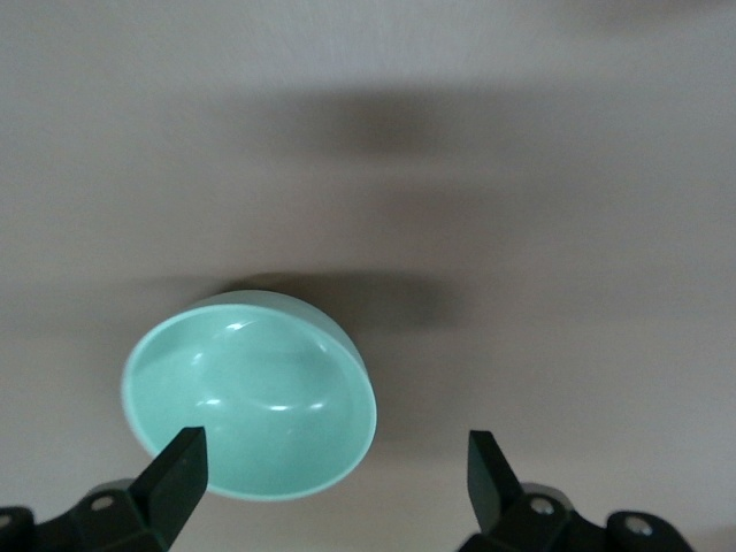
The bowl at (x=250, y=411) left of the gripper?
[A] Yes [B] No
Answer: A
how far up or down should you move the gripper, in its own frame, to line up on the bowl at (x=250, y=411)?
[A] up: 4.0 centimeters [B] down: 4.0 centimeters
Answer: B
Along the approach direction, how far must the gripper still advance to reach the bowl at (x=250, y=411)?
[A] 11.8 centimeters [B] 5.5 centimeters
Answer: A
